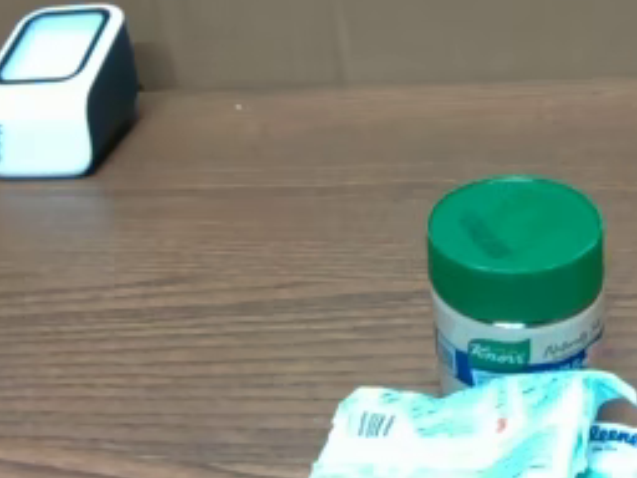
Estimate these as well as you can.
Is the green lid at <516, 227> more than 0.05 m in width?
Options: Yes | No
Answer: Yes
In which direction, left or right, would the green lid at <516, 227> need to slide to be horizontally centred in this wrist-camera image?
Options: left | right
Answer: left
